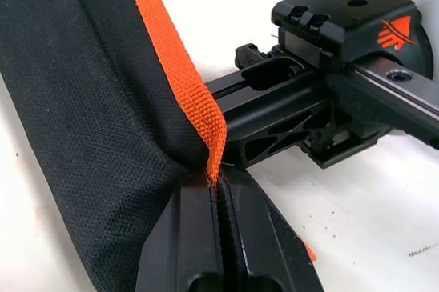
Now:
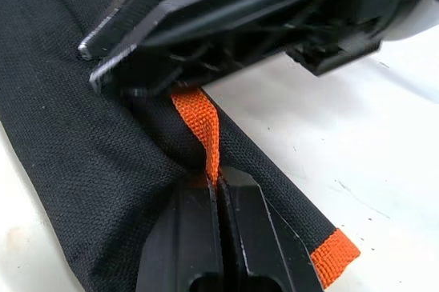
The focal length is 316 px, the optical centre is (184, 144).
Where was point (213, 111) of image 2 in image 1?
moved
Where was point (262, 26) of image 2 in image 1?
moved
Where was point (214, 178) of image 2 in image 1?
on the gripper
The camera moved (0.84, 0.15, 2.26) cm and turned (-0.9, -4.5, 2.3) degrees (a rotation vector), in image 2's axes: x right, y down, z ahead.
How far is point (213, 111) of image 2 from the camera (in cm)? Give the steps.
In image 1: it moved, so can't triangulate
Depth by eye: about 9.8 cm
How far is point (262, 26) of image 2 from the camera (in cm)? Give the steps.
In image 1: it moved, so can't triangulate
Depth by eye: about 8.2 cm
